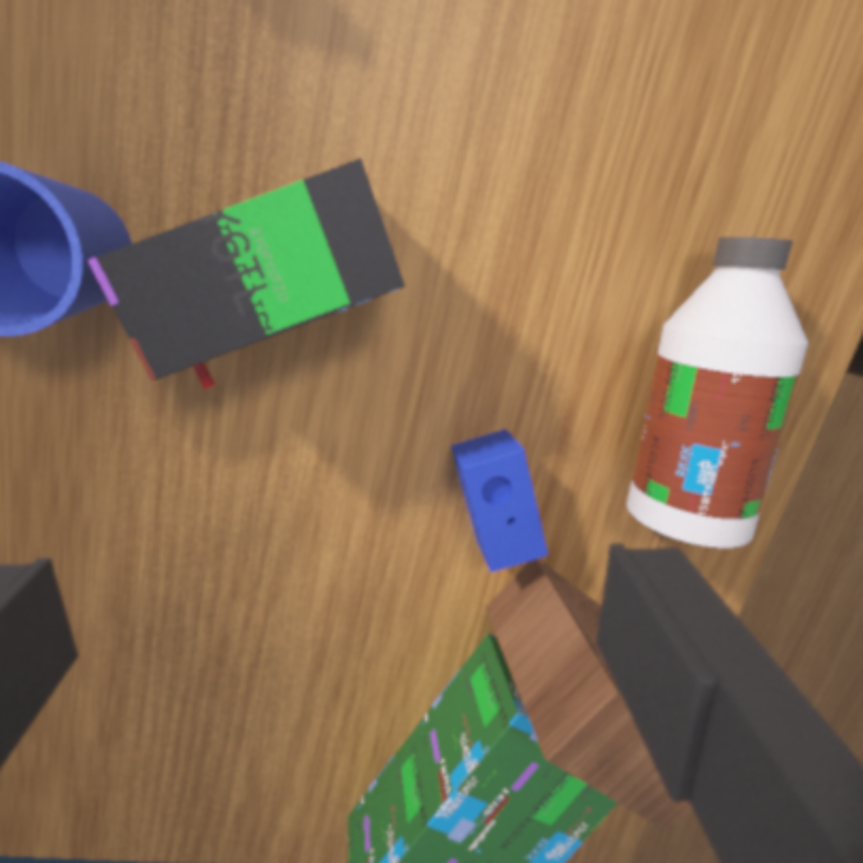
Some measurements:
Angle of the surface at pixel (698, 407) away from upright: 40°
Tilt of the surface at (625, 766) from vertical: 90°
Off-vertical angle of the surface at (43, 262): 90°
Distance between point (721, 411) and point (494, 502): 0.115 m
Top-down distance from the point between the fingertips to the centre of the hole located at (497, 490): 0.104 m
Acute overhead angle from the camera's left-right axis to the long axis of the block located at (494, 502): 75°
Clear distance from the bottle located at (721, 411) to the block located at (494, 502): 0.050 m
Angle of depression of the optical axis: 68°
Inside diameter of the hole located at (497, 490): 0.016 m
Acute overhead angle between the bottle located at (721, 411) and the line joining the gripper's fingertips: 85°
